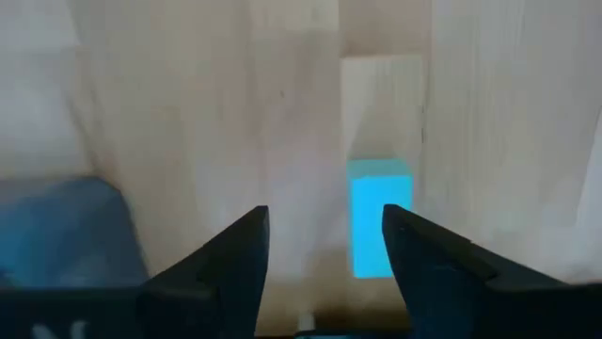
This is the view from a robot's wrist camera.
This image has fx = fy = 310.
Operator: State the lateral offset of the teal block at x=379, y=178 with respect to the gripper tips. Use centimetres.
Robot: Right 3 cm.
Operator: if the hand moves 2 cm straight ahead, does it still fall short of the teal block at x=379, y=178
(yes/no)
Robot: Yes.
